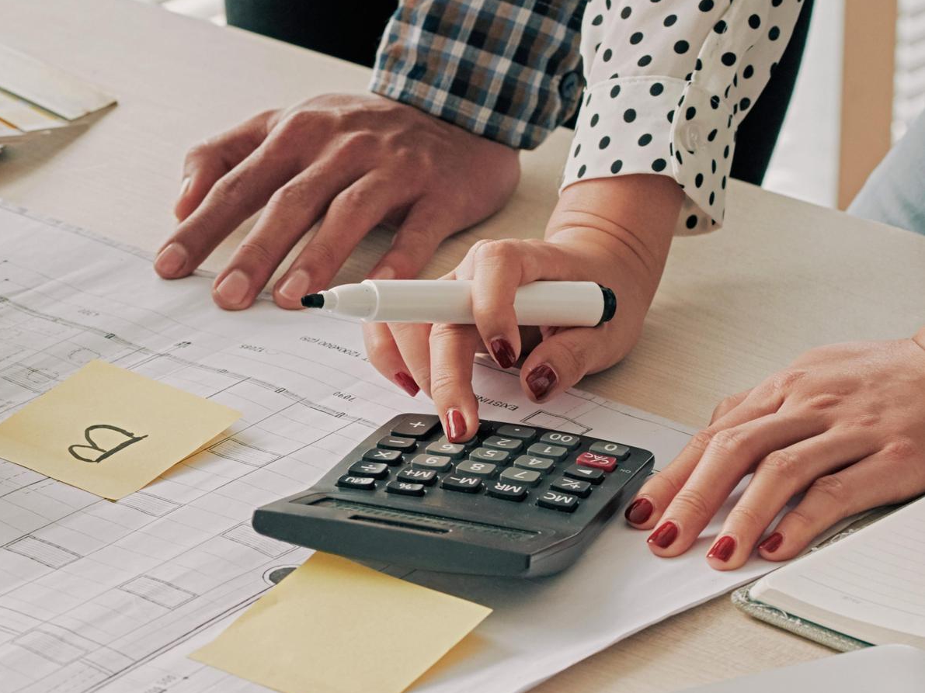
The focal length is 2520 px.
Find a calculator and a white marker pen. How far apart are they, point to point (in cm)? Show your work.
Calculator: pixel (466, 500), depth ≈ 97.6 cm
White marker pen: pixel (460, 300), depth ≈ 108.5 cm
Difference in the image plane ≈ 8.5 cm
Depth difference = 108.5 - 97.6 = 10.9 cm
Total distance = sqrt(difference in the image plane^2 + depth difference^2) = sqrt(8.5^2 + 10.9^2) = 13.8 cm
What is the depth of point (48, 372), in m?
1.12
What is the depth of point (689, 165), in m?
1.16
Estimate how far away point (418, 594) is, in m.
0.95
